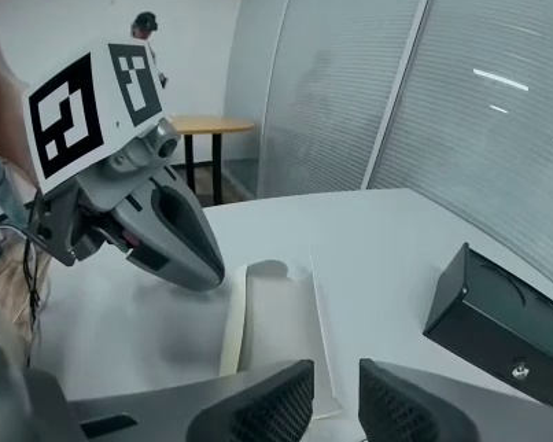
What's the distance from my viewpoint to point (365,95), in centimeters? Digits only. 90
How far does point (228,317) sit from point (334,151), in centimeters? Digits only. 111
distance point (150,232) and point (327,379)
I need it in centimeters. Digits only. 18
From where the camera stands, is point (228,317) or point (404,192) closer? point (228,317)
In terms of distance from the camera, by what margin does point (334,151) exceed point (438,265), in centimeters? Digits only. 82
At what distance from the camera does point (327,379) appear, in centimeters? Digits only. 15
does the camera sit more than 7 centimetres from point (150,232) Yes.
